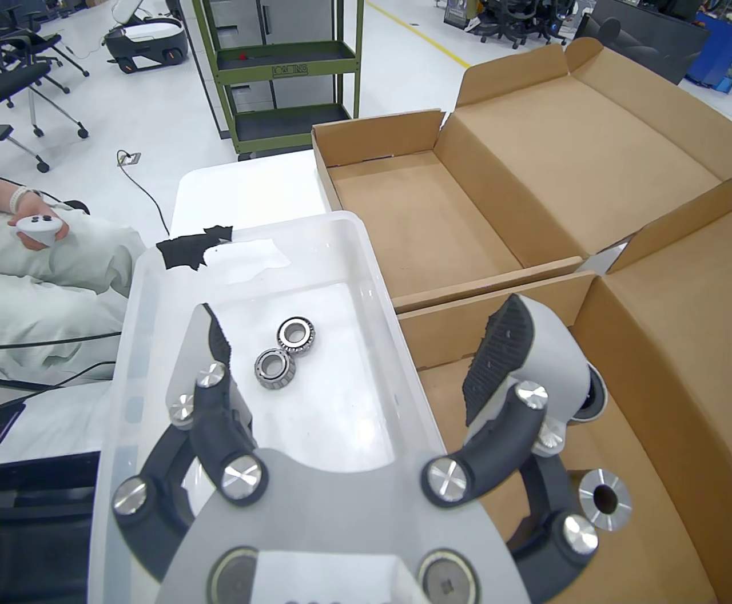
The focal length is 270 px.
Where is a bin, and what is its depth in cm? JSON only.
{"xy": [376, 274], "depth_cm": 21.3}
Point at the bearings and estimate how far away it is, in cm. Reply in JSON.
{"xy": [275, 368], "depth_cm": 26.3}
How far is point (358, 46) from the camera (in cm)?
112.0
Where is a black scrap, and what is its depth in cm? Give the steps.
Pixel: (191, 248)
Edges: (163, 260), (231, 240)
Apparent span = sqrt((231 - 163)^2 + (260 - 240)^2) = 71 px
True span: about 6.3 cm
Depth = focal length * true span / apparent span = 270 * 6.3 / 71 = 24.0 cm
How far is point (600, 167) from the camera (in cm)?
29.4
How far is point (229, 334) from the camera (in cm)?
29.1
